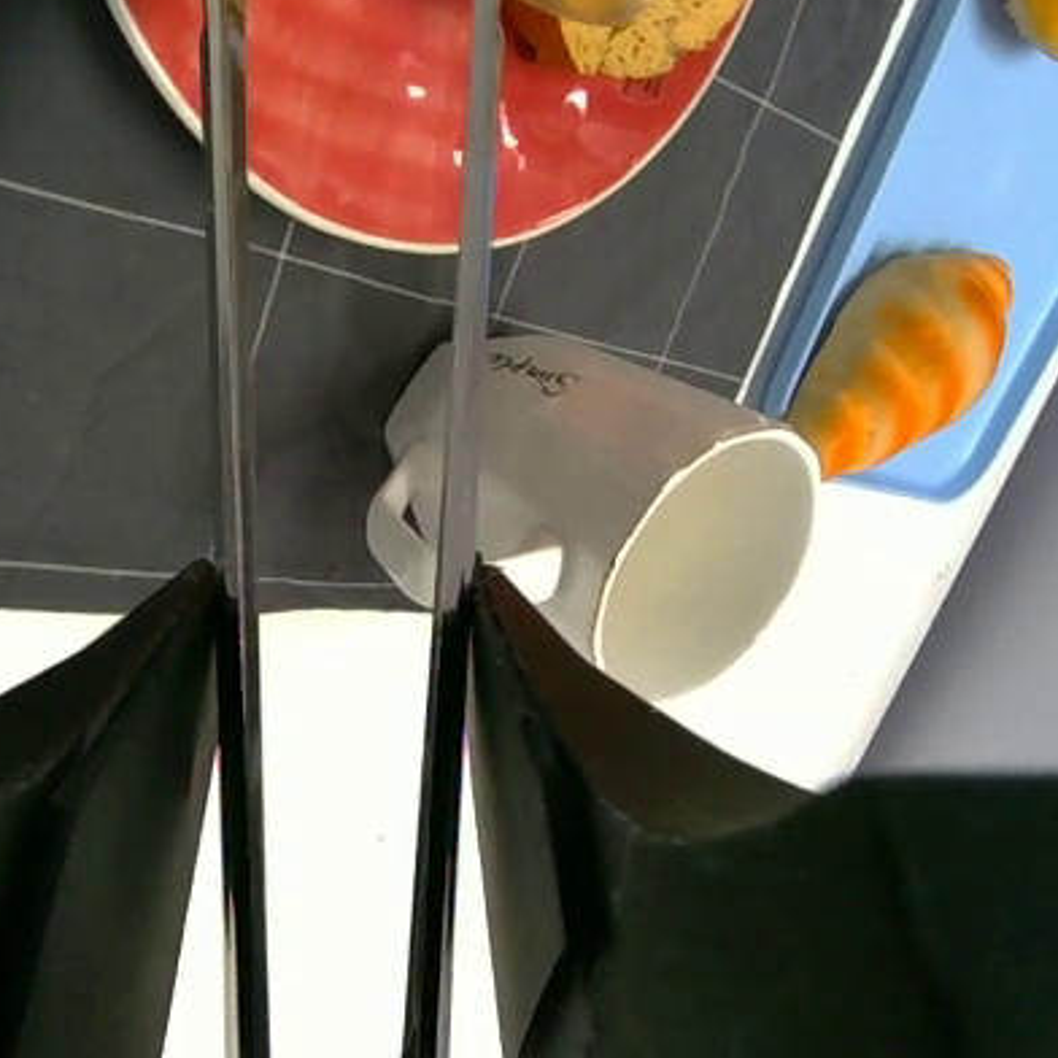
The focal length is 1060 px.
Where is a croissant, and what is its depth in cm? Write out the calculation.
Location: (913, 346)
Edges: (834, 323), (972, 402)
Size in pixels = √((972 - 834)² + (402 - 323)²) = 159 px
Real size ≈ 6.6 cm
Depth = focal length · real size / size in pixels = 1060 · 6.6 / 159 = 44.0 cm
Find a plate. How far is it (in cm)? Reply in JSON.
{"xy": [363, 20], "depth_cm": 26.5}
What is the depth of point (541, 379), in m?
0.292
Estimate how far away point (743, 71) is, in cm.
36.2
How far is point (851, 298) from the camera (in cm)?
44.8
